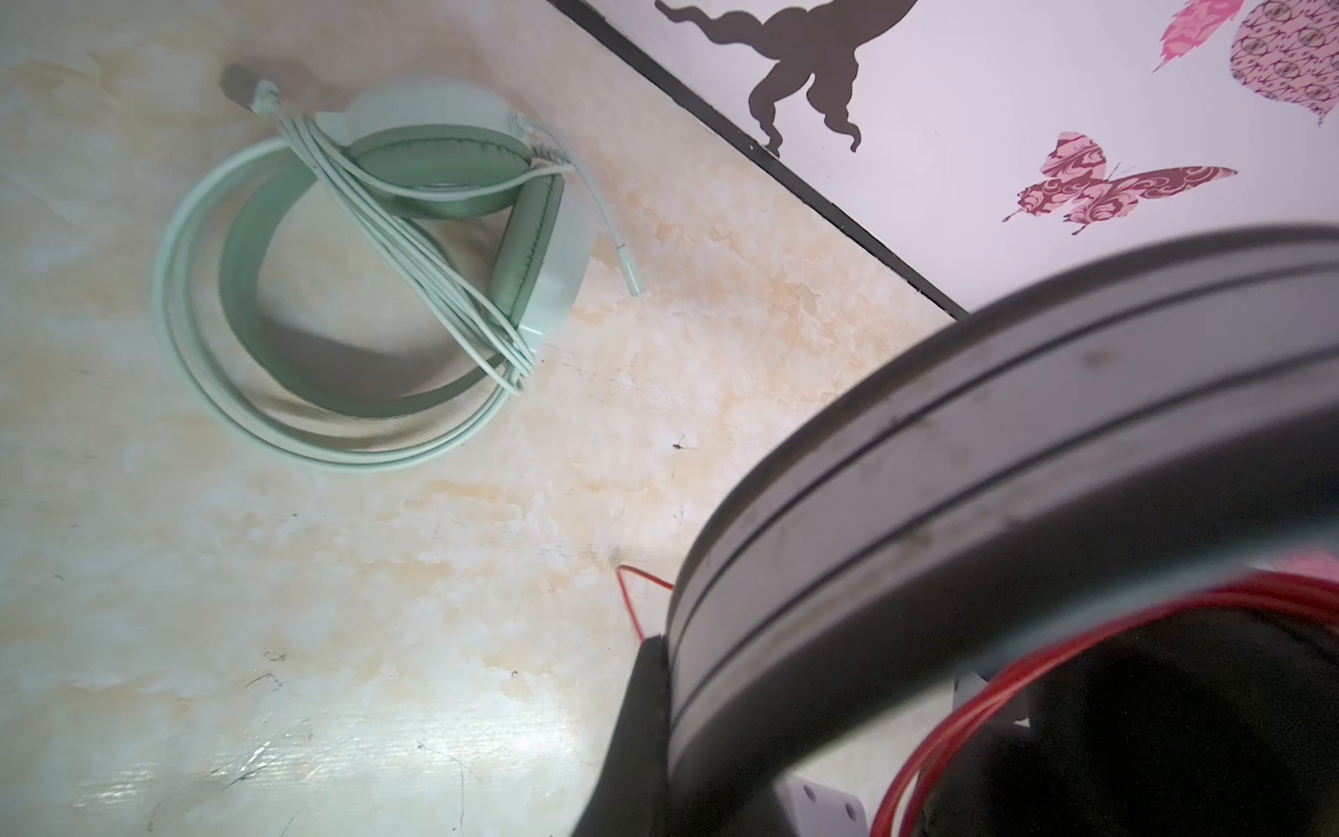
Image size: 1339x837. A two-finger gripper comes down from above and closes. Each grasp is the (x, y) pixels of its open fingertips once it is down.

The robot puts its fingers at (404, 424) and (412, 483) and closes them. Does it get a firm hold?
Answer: Yes

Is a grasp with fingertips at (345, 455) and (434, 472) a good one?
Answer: No

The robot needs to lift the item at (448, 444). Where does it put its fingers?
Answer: [[377, 432], [381, 488]]

